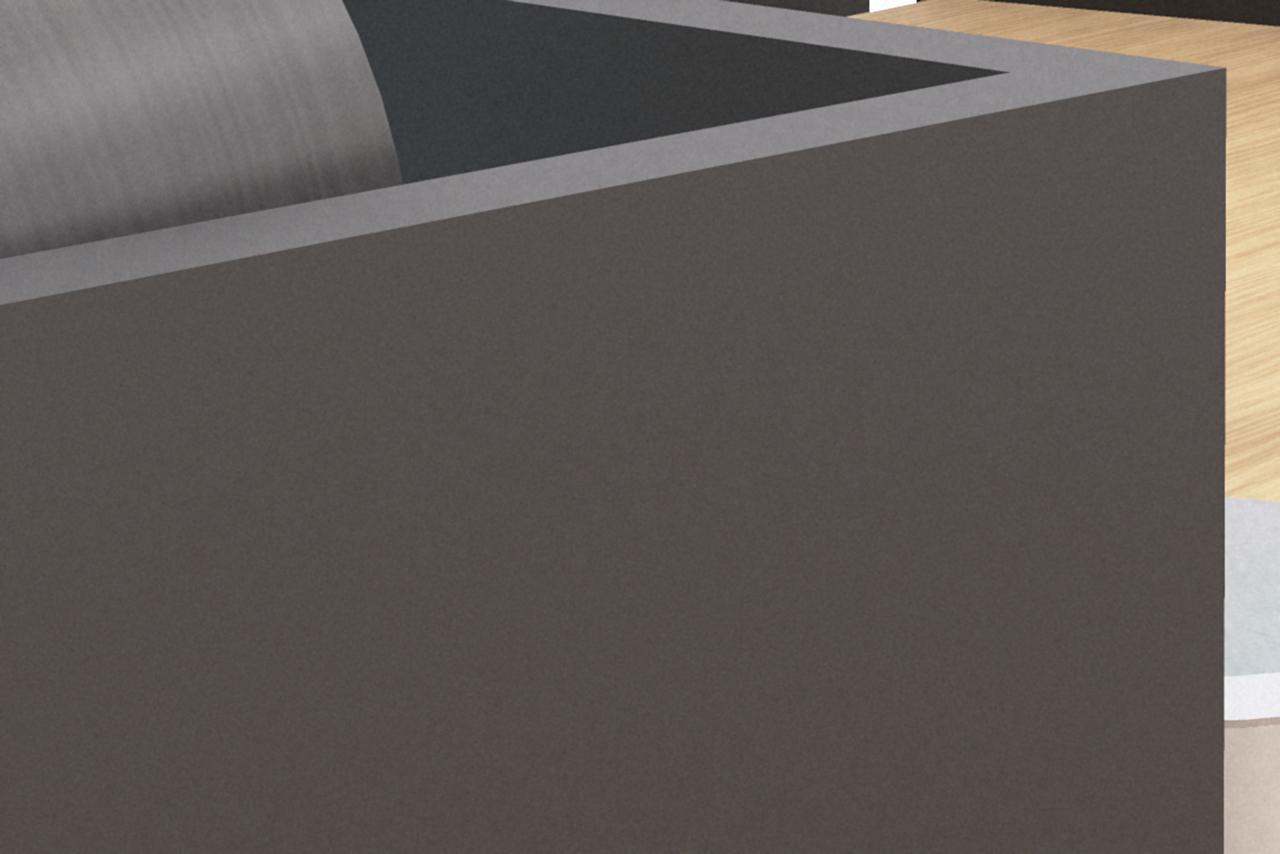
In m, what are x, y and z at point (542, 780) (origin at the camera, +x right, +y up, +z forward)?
(-0.008, -0.029, 0.282)

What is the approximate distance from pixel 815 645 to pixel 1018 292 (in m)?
0.04

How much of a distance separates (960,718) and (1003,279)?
4.0 cm

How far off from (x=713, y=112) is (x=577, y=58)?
0.02 metres

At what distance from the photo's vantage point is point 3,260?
25.8 centimetres

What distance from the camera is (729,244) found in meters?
0.28

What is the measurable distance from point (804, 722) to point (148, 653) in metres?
0.07

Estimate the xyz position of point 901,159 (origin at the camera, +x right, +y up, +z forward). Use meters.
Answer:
(0.022, 0.023, 0.295)

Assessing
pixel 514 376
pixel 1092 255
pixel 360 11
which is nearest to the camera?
pixel 514 376

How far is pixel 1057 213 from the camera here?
1.010 ft

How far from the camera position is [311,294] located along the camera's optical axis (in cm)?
25.9

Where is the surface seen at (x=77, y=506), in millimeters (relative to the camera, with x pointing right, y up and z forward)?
(-41, -6, 250)

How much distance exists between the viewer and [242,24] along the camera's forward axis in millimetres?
299

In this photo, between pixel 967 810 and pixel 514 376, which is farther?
pixel 967 810

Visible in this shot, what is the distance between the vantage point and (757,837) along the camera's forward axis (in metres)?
0.30

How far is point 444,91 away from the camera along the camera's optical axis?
39.3cm

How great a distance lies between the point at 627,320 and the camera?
27.9 centimetres

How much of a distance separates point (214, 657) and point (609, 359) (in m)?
0.04

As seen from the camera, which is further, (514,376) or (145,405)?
(514,376)

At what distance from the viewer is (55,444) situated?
0.813 feet

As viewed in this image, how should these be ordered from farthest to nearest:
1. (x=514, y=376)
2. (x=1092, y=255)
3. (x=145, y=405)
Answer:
(x=1092, y=255)
(x=514, y=376)
(x=145, y=405)

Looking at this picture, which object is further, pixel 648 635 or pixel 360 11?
pixel 360 11

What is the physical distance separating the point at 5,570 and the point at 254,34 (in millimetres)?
69
